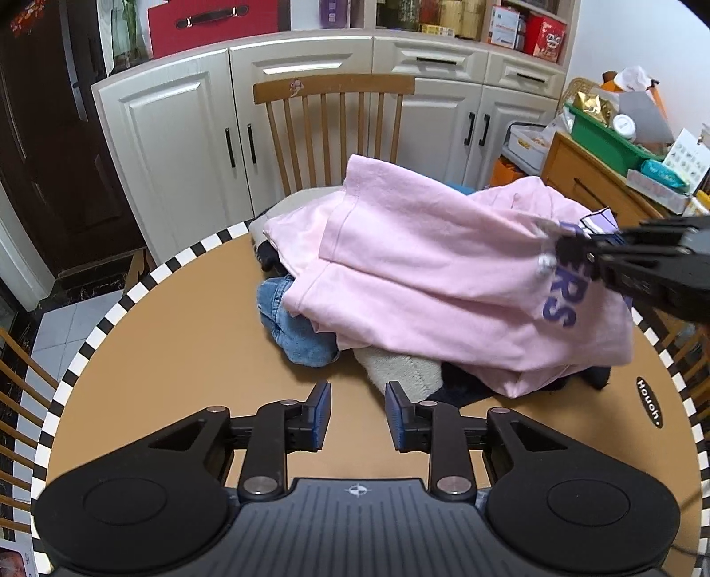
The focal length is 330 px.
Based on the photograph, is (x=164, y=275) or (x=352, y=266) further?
(x=164, y=275)

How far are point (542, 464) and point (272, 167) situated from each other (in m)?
1.139

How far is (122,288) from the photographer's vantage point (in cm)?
143.6

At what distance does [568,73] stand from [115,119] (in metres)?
1.729

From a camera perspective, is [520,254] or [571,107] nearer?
[520,254]

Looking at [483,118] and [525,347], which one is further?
[483,118]

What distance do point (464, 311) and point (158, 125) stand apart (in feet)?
3.437

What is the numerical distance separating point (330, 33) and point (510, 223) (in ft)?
3.069

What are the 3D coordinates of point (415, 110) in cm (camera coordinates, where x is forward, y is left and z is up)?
(98.9, -18.6, 67.4)

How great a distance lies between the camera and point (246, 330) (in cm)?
36.1

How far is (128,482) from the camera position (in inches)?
1.94

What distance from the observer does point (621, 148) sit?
0.584m

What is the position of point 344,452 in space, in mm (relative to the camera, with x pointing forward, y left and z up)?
(281, 15, -133)

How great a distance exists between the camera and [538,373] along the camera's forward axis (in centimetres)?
28.7

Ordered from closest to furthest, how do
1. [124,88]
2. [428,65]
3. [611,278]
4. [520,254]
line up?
[611,278] < [520,254] < [124,88] < [428,65]

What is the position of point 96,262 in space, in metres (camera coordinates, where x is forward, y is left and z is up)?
(1.468, 1.558, 0.258)

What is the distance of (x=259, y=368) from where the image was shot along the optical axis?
1.083ft

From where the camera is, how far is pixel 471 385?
1.038ft

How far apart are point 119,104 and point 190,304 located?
0.860 meters

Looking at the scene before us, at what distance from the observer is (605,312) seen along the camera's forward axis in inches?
9.04

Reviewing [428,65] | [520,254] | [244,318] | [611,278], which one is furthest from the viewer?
[428,65]

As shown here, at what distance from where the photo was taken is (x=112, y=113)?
0.675 meters

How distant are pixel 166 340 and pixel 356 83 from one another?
0.845m
